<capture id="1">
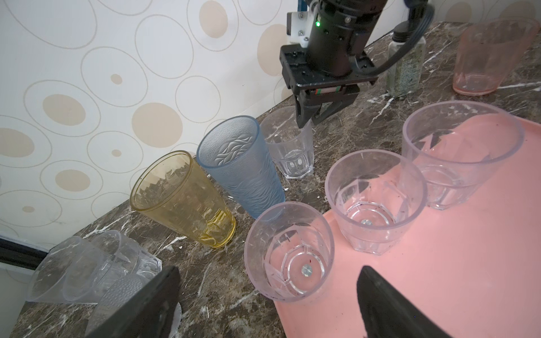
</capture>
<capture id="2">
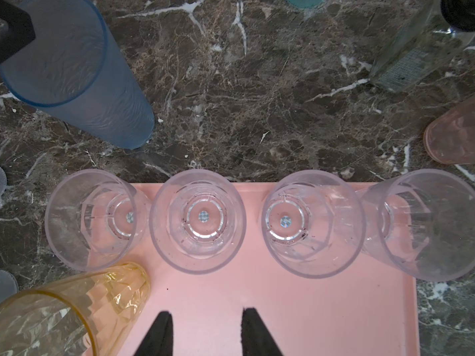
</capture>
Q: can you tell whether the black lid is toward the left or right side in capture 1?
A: right
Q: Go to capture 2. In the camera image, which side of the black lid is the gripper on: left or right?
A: left
